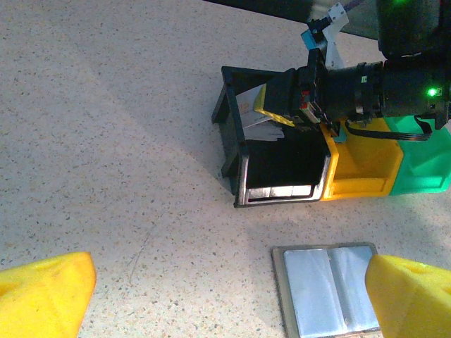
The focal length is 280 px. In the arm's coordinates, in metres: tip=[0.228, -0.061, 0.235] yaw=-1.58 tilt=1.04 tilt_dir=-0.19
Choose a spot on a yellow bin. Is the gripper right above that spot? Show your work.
Yellow bin: pixel (365, 163)
Going straight down, the gripper lands at: (165, 309)
Gap right in the picture ≈ 0.282 m
Gap up in the picture ≈ 0.212 m
Picture right, in the arm's axes = (cos(yaw), sin(yaw)) = (cos(-1.58), sin(-1.58)) = (-0.009, -1.000)
Picture up, in the arm's axes = (-sin(yaw), cos(yaw)) = (1.000, -0.009)
Move = gap right * picture right + gap up * picture up = 0.282 * (-0.009, -1.000) + 0.212 * (1.000, -0.009) = (0.209, -0.284) m
Goal = tip + move = (0.228, -0.061) + (0.209, -0.284) = (0.437, -0.345) m
Length of the move = sqrt(0.209^2 + (-0.284)^2) = 0.353 m
Lined up (within 0.02 m)? 0.353 >= 0.02, so no
